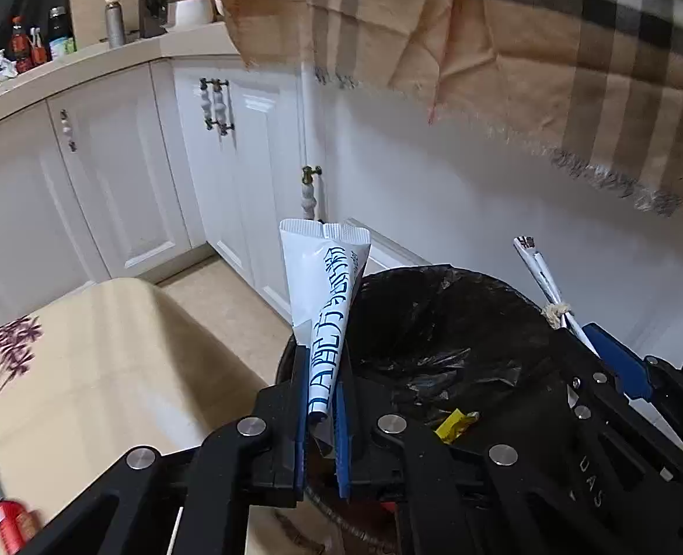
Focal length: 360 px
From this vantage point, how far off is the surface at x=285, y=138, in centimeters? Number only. 54.1
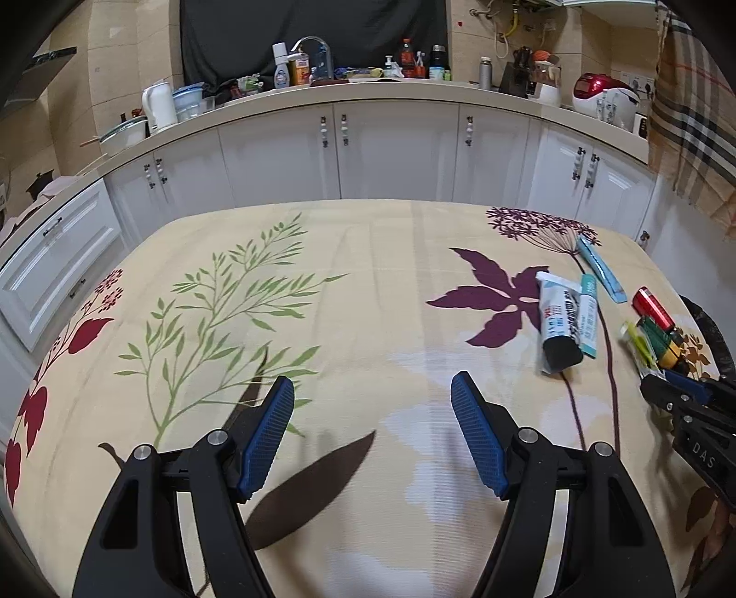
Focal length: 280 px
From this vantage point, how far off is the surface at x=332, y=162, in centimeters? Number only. 91.8
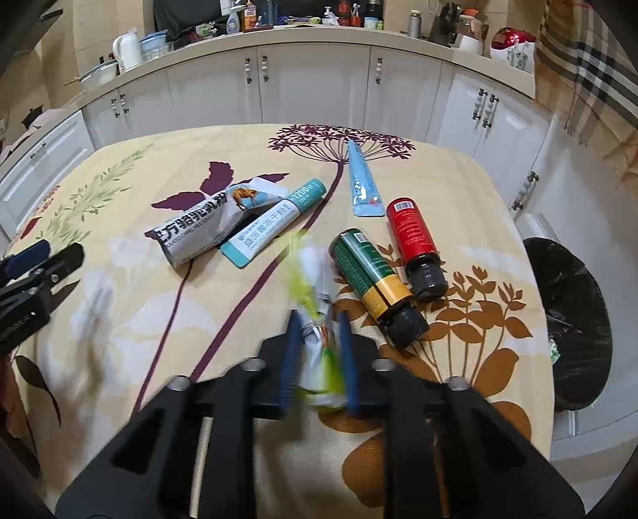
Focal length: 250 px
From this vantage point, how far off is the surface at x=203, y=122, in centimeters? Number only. 91.9
